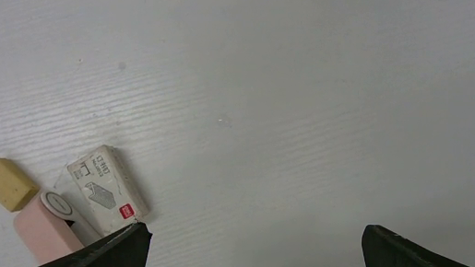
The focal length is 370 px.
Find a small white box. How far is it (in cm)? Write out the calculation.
Position in the image: (112, 194)
Opposite edges: (87, 202), (129, 178)
Apparent size = sqrt((129 - 87)^2 + (202 - 178)^2) = 48 px
Real size ≈ 3.1 cm
Distance = focal length * real size / apparent size = 370 * 3.1 / 48 = 23.9 cm
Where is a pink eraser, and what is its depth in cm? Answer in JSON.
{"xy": [46, 234], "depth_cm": 22.2}
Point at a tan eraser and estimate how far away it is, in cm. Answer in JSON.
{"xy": [3, 179], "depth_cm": 24.2}
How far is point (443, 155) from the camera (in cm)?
25.4
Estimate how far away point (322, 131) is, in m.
0.25
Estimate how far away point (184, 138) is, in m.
0.25
